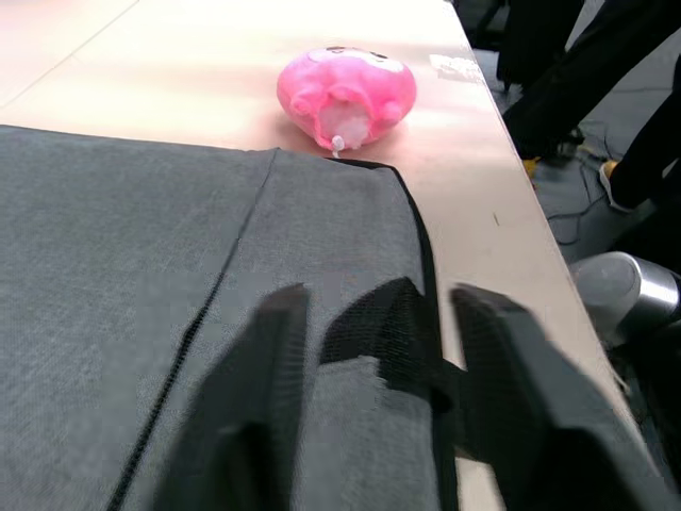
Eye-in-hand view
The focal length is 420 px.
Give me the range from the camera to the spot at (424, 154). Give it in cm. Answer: About 28.5 cm.
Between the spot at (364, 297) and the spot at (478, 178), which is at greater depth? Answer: The spot at (478, 178).
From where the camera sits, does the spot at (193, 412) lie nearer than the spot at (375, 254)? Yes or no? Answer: Yes.
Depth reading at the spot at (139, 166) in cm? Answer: About 21.4 cm.
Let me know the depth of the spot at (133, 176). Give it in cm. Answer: About 20.8 cm.
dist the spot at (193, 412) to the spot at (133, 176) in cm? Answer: About 17.7 cm.
